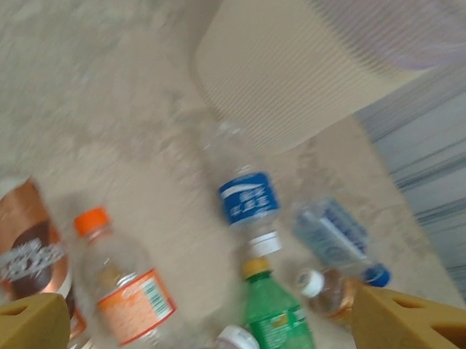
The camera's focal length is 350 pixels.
(1) Would nudging the white cap at <234, 334> leftward in the camera's view give it more room from the blue cap at <377, 276>?
A) no
B) yes
Solution: B
(2) Suppose the blue cap at <377, 276> is dragged straight away from the yellow cap at <258, 265>. Which way does it move in the camera's view, right or left?
A) right
B) left
Solution: A
(3) From the camera's view, which way should the gripper move to reach the green bottle at <275, 322>: left or right?
A) left
B) right
Solution: B
(4) If the gripper moved right, as seen from its wrist camera, would that carry it toward the green bottle at <275, 322>?
A) no
B) yes
Solution: B
